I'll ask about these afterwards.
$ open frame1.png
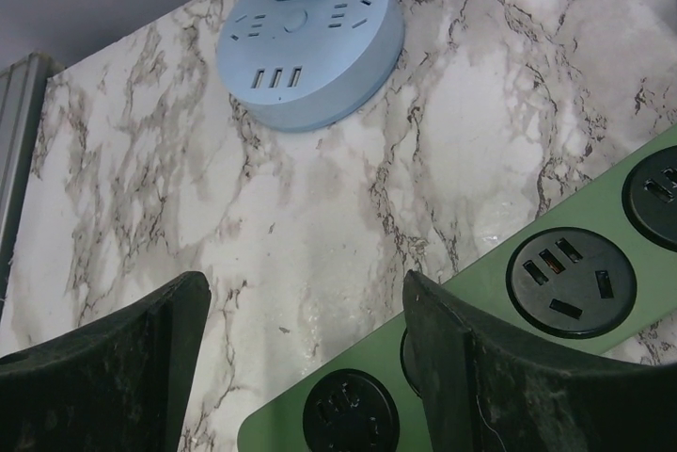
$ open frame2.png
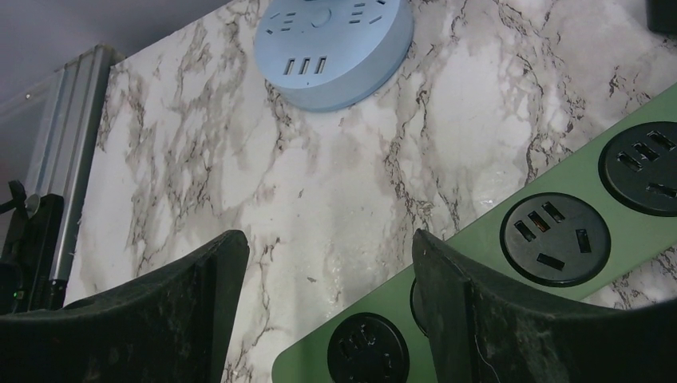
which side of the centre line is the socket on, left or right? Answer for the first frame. right
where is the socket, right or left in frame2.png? right
